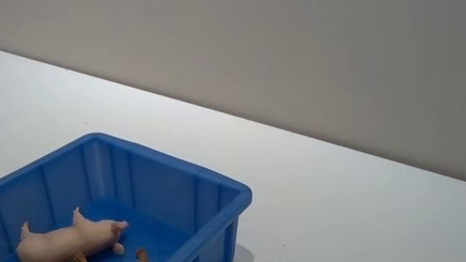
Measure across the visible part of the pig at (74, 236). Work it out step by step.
Real size ≈ 9.1 cm
Edge pixels: (16, 252), (127, 223)
Size in pixels = √((127 - 16)² + (252 - 223)²) = 115 px
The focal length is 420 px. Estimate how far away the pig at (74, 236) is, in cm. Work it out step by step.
Distance from the camera = focal length × real size / size in pixels = 420 × 9.1 / 115 = 33.2 cm
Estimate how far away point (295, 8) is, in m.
0.508
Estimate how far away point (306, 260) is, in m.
0.373
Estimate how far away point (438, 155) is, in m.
0.498
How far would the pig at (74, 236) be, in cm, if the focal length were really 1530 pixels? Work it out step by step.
Distance from the camera = focal length × real size / size in pixels = 1530 × 9.1 / 115 = 121.1 cm
